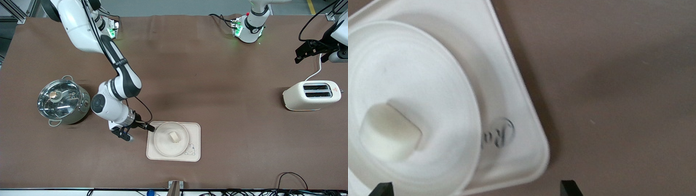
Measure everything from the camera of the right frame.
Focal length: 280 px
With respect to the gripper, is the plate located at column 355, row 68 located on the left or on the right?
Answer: Left.
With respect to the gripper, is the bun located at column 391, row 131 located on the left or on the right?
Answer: Left.
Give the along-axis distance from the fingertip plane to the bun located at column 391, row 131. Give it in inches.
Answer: 5.7in.
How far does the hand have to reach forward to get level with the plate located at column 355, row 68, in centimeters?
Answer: 17.3cm.
